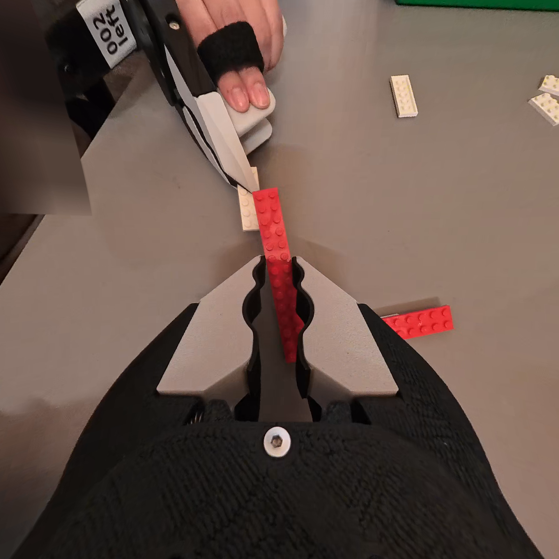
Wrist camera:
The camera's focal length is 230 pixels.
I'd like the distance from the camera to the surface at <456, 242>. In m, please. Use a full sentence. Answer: The surface at <456, 242> is at a depth of 0.178 m.
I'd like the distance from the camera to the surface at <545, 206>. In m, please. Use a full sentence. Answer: The surface at <545, 206> is at a depth of 0.183 m.
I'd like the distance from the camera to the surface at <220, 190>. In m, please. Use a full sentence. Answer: The surface at <220, 190> is at a depth of 0.202 m.
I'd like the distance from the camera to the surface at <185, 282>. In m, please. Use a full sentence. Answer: The surface at <185, 282> is at a depth of 0.179 m.
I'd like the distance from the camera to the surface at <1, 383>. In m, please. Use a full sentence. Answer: The surface at <1, 383> is at a depth of 0.163 m.
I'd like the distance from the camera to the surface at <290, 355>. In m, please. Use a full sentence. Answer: The surface at <290, 355> is at a depth of 0.152 m.
